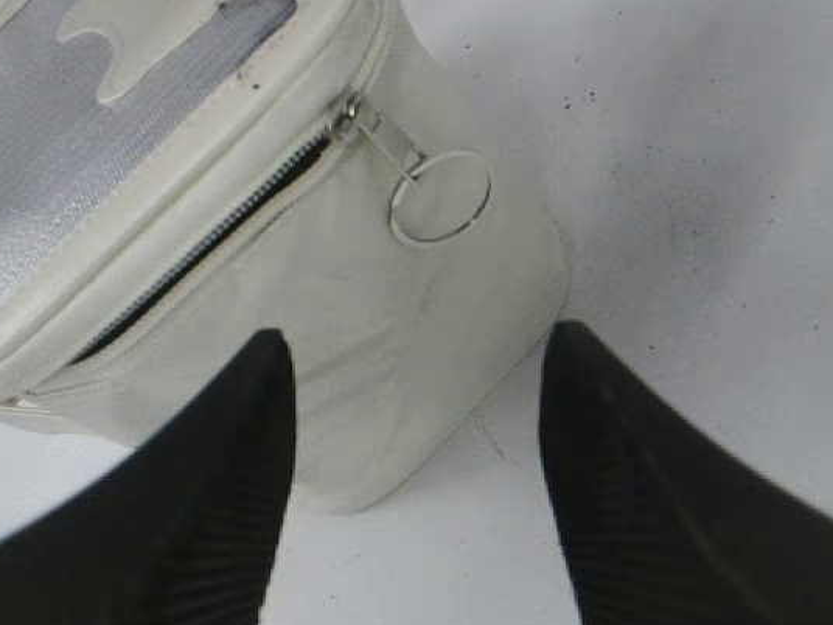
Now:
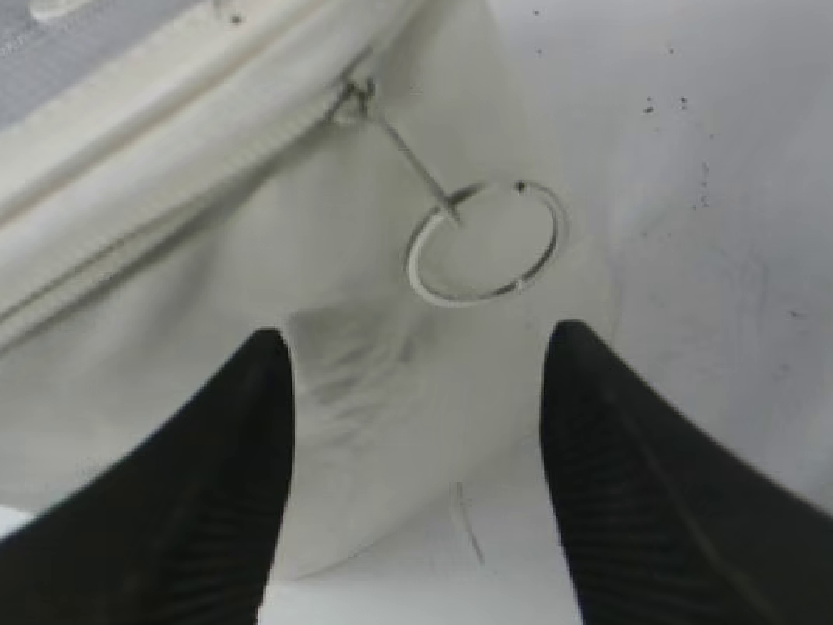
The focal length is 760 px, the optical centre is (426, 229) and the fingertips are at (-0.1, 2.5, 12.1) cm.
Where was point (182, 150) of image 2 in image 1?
[239, 170]
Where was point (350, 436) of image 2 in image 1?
[394, 370]
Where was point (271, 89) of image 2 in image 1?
[286, 123]
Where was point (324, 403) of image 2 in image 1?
[371, 349]
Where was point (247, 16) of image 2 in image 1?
[262, 82]
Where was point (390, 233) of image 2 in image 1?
[379, 206]
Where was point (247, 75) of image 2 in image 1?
[270, 117]
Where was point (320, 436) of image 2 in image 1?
[373, 373]
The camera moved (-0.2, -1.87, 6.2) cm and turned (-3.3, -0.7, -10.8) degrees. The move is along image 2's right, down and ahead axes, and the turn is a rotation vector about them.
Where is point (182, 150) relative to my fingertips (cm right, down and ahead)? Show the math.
In image 1: (239, 170)
Lens distortion: small
Without the rotation = (239, 170) rotated by (3.3, 0.7, 10.8) degrees = (266, 93)
Disparity in x = 266 - 182 = 84 px
Pixels from centre = 266 - 426 = -160 px
Depth = (focal length * move right - pixels from centre * move ahead) / disparity = (760 * (-0.2) - (-160) * 6.2) / 84 = (-152 - (-992)) / 84 = 840 / 84 = 10.0 cm
Right of the camera = (x - centre x) * depth / focal length = (182 - 426) * 10.0 / 760 = -3.2 cm
Down from the camera = (y - centre y) * depth / focal length = (150 - 229) * 10.0 / 760 = -1.0 cm
Offset = (right, down, depth) - fingertips = (-3.2, -1.0, 10.0) - (-0.1, 2.5, 12.1) = (-3.1, -3.5, -2.1) cm
Between the fingers? no
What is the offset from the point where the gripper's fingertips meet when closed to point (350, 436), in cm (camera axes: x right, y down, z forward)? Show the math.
In image 1: (394, 370)
Lens distortion: small
Without the rotation = (394, 370) rotated by (3.3, 0.7, 10.8) degrees = (382, 318)
Disparity in y = 318 - 436 = -118 px
Pixels from centre = 318 - 229 = 89 px
Depth = (focal length * move down - pixels from centre * move ahead) / disparity = (760 * (-1.87) - 89 * 6.2) / (-118) = (-1421.2 - 551.8) / (-118) = -1973 / (-118) = 16.7 cm
Right of the camera = (x - centre x) * depth / focal length = (350 - 426) * 16.7 / 760 = -1.7 cm
Down from the camera = (y - centre y) * depth / focal length = (436 - 229) * 16.7 / 760 = 4.5 cm
Offset = (right, down, depth) - fingertips = (-1.7, 4.5, 16.7) - (-0.1, 2.5, 12.1) = (-1.6, 2.0, 4.6) cm
Between the fingers? no
